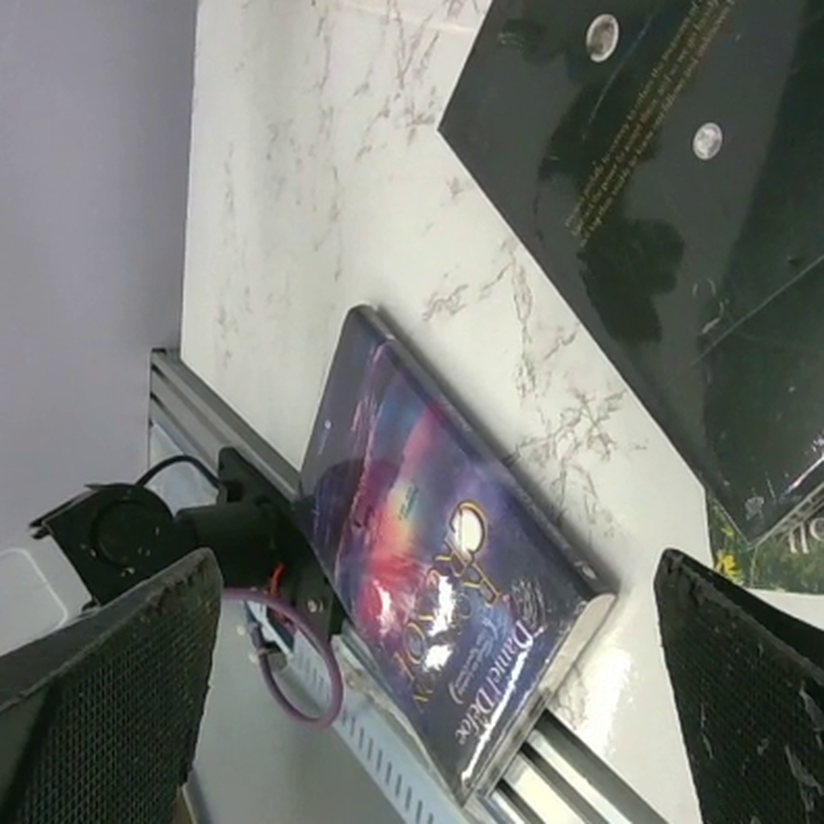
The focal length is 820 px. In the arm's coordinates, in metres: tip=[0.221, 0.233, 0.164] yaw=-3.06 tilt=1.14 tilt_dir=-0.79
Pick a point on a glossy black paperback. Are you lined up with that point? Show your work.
Glossy black paperback: pixel (785, 223)
Where the gripper would land if it went straight down: (811, 501)
Gap right in the image ≈ -0.007 m
Gap up in the image ≈ 0.075 m
Image right, in the arm's axes = (cos(yaw), sin(yaw)) = (cos(-3.06), sin(-3.06)) = (-0.997, -0.082)
Image up, in the arm's axes = (-sin(yaw), cos(yaw)) = (0.082, -0.997)
Move = gap right · image right + gap up · image up = -0.007 · (-0.997, -0.082) + 0.075 · (0.082, -0.997) = (0.013, -0.074) m
Target = tip + move = (0.221, 0.233) + (0.013, -0.074) = (0.234, 0.159) m
Distance to move = √(0.013² + (-0.074)²) = 0.075 m
Lined up (within 0.02 m)? 0.075 ≥ 0.02, so no
